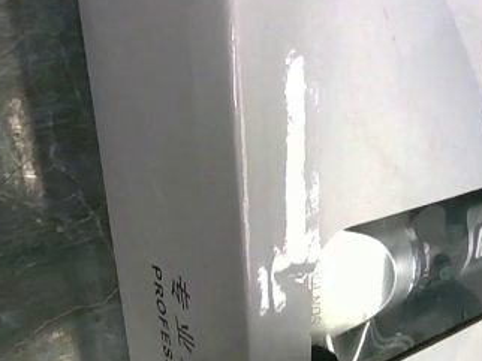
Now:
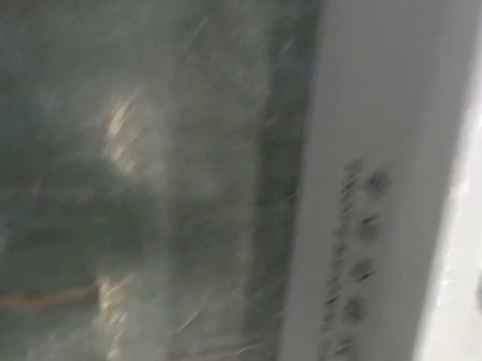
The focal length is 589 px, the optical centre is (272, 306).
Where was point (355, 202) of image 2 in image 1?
[169, 307]
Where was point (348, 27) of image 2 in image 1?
[117, 121]
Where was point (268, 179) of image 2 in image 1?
[80, 285]
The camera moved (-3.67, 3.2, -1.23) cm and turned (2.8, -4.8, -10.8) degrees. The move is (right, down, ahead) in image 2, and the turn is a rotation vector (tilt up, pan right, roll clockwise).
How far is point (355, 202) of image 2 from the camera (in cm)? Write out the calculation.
In image 1: (169, 307)
Lens distortion: small
With the camera's turn undone = (169, 307) rotated by (-2.8, 4.8, 10.8) degrees = (218, 321)
Disparity in x = 218 - 355 = -137 px
Pixels from centre = 218 - 272 = -54 px
Depth = (focal length * move right - pixels from centre * move ahead) / disparity = (589 * (-3.67) - (-54) * (-1.23)) / (-137) = (-2161.63 - 66.42) / (-137) = -2228.05 / (-137) = 16.3 cm
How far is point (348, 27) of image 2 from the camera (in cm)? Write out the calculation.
In image 1: (117, 121)
Lens distortion: small
With the camera's turn undone = (117, 121) rotated by (-2.8, 4.8, 10.8) degrees = (204, 134)
Disparity in x = 204 - 348 = -144 px
Pixels from centre = 204 - 272 = -68 px
Depth = (focal length * move right - pixels from centre * move ahead) / disparity = (589 * (-3.67) - (-68) * (-1.23)) / (-144) = (-2161.63 - 83.64) / (-144) = -2245.27 / (-144) = 15.6 cm
